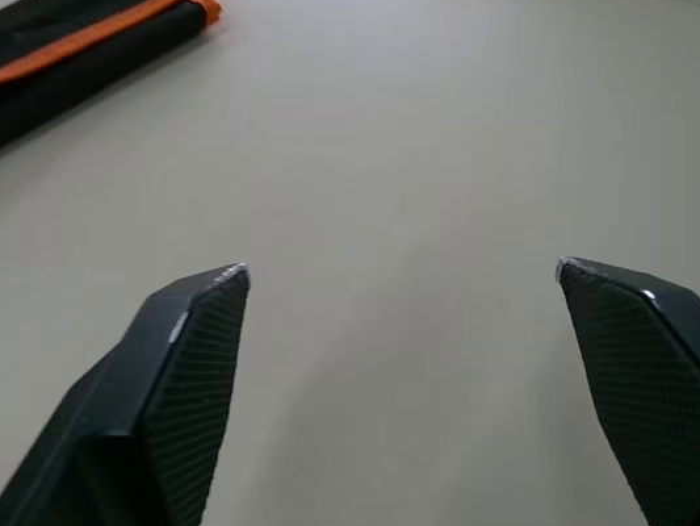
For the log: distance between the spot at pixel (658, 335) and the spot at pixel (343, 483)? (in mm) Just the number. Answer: 65
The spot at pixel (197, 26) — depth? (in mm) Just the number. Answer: 218
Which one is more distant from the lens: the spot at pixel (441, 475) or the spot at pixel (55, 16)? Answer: spot at pixel (55, 16)
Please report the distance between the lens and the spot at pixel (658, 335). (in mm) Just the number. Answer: 68
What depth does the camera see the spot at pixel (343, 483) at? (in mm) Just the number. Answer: 104
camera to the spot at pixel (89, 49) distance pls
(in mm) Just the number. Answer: 205
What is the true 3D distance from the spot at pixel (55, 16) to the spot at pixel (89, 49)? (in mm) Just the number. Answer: 33
